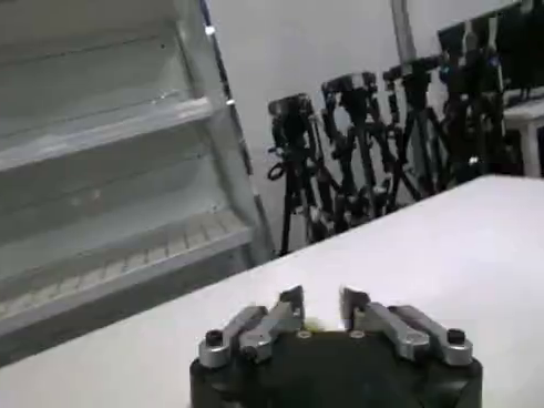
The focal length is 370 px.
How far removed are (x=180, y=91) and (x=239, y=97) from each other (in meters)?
0.283

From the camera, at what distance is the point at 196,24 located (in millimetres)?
916

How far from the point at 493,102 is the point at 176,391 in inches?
60.38

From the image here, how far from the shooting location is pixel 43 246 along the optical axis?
1.241 meters

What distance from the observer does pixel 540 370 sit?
252 mm

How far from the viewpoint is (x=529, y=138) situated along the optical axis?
128.9cm

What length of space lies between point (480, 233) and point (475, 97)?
1.141 metres

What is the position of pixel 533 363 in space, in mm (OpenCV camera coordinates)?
(200, 122, 261)

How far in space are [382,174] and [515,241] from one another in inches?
41.53

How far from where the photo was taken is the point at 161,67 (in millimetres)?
1297

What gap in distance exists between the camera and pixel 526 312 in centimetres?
31.5

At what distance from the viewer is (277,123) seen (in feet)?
4.078

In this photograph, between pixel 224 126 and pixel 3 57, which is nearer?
pixel 224 126

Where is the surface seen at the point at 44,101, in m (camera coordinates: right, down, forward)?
(-0.712, -0.323, 1.210)

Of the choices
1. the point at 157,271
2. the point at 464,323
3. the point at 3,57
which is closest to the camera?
the point at 464,323

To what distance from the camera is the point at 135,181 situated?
1293mm

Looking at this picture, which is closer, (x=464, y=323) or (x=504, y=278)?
(x=464, y=323)
